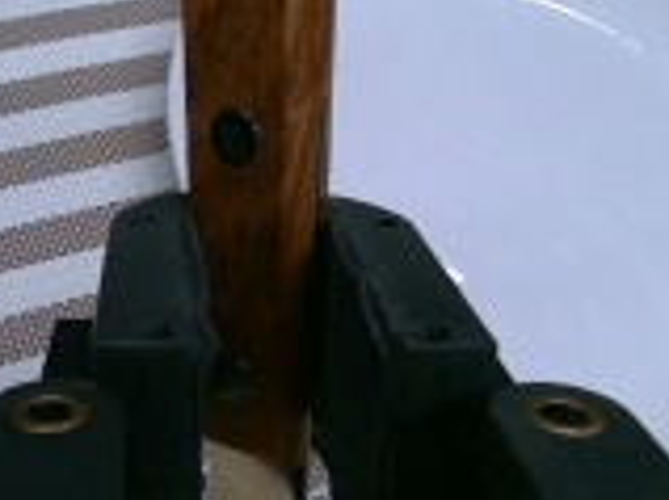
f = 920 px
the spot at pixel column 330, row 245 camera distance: 9.6 centimeters
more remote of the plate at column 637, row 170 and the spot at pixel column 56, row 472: the plate at column 637, row 170
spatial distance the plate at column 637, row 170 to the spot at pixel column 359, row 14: 8.9 centimeters
